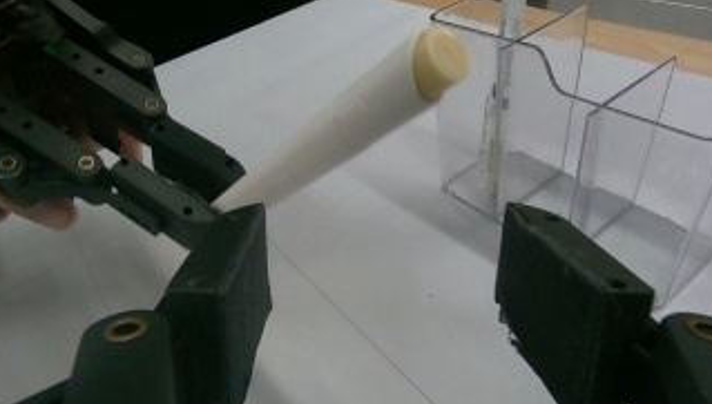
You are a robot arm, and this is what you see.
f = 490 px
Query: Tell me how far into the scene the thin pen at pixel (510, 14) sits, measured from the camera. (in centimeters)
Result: 23.9 centimeters
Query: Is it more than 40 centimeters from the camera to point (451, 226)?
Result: No
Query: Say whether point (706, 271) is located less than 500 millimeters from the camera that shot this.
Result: Yes
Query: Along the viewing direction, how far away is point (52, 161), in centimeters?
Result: 14.9 centimeters
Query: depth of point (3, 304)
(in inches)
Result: 10.6 inches
